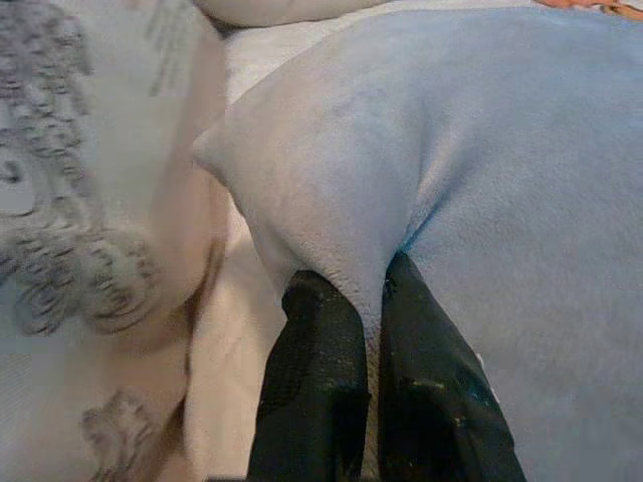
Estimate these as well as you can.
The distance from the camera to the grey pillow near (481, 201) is 10 cm.
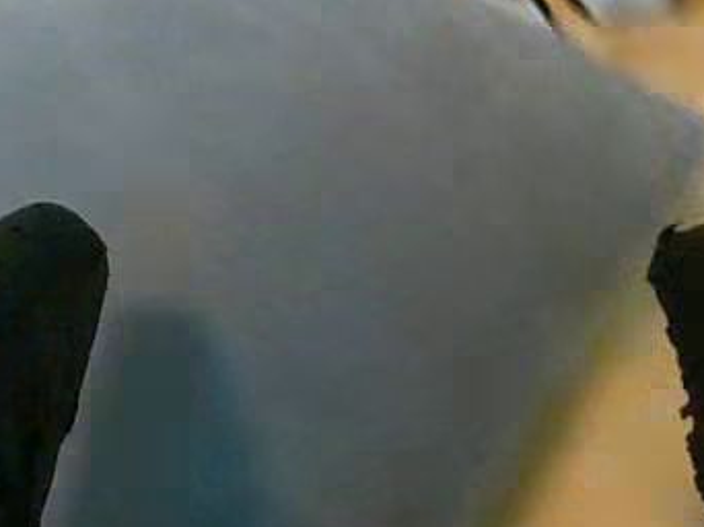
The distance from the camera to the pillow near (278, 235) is 14 cm.
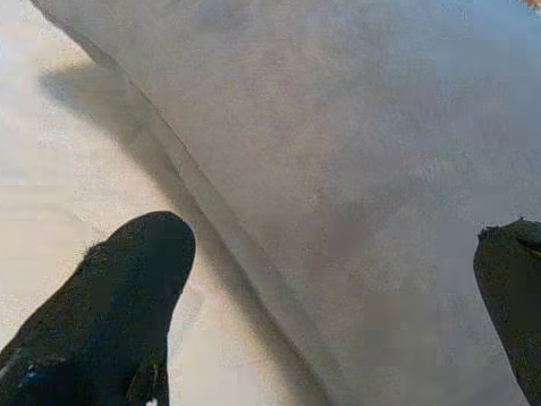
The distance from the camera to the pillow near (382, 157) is 19 cm.
